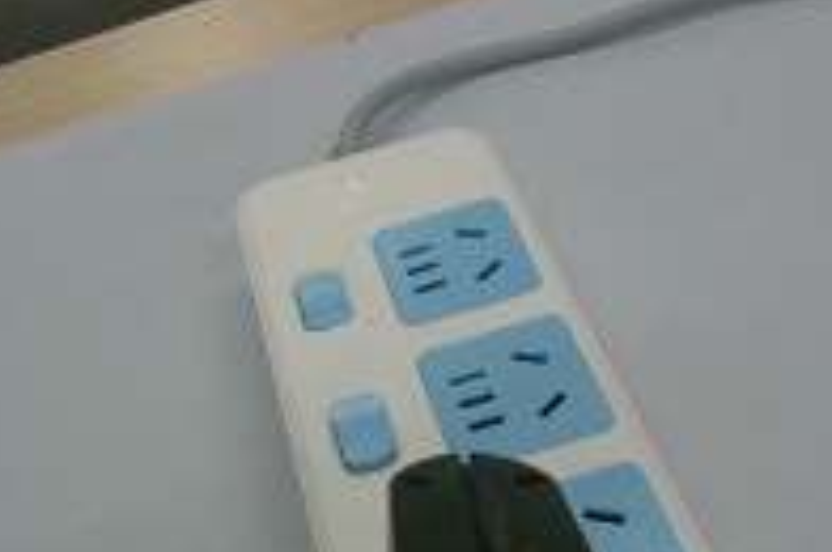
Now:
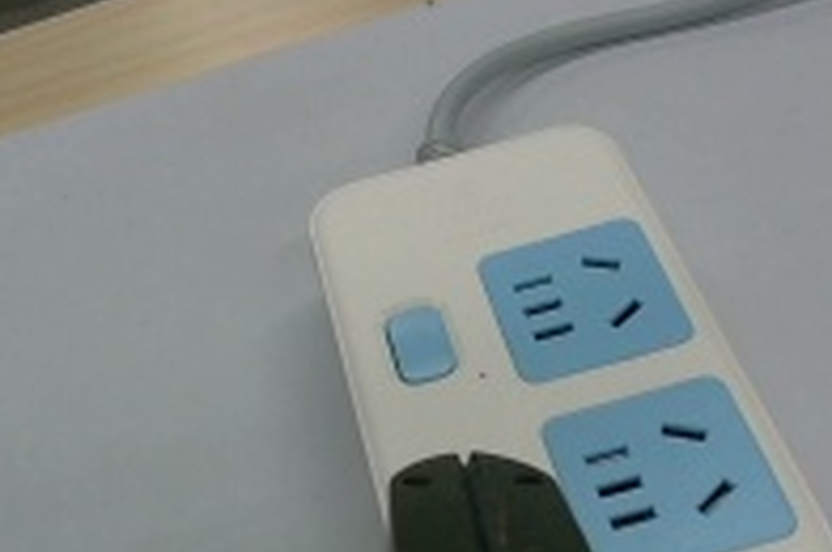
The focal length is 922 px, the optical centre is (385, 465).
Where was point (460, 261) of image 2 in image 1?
[358, 235]
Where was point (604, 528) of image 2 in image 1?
[463, 432]
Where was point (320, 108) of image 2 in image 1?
[254, 126]
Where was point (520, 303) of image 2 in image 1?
[404, 266]
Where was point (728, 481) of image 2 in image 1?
[562, 392]
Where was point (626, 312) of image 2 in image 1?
[489, 269]
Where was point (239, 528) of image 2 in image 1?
[179, 465]
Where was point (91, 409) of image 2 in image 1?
[54, 376]
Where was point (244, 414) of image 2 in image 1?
[184, 374]
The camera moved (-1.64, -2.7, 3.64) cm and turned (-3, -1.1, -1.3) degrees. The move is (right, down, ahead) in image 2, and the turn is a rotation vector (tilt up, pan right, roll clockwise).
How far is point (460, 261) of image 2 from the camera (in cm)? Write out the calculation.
Match in image 1: (358, 235)
Lens distortion: small
With the camera's turn undone = (358, 235) rotated by (3, 1.1, 1.3) degrees = (381, 183)
Shift in x = 381 - 460 = -79 px
Pixels from centre = 381 - 385 = -4 px
Depth = (focal length * move right - pixels from centre * move ahead) / shift = (922 * (-1.64) - (-4) * 3.64) / (-79) = (-1512.08 - (-14.56)) / (-79) = -1497.52 / (-79) = 19.0 cm
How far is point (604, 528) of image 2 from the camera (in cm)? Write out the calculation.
Match in image 1: (463, 432)
Lens distortion: small
With the camera's turn undone = (463, 432) rotated by (3, 1.1, 1.3) degrees = (482, 385)
Shift in y = 385 - 528 = -143 px
Pixels from centre = 385 - 465 = -80 px
Depth = (focal length * move down - pixels from centre * move ahead) / shift = (922 * (-2.7) - (-80) * 3.64) / (-143) = (-2489.4 - (-291.2)) / (-143) = -2198.2 / (-143) = 15.4 cm
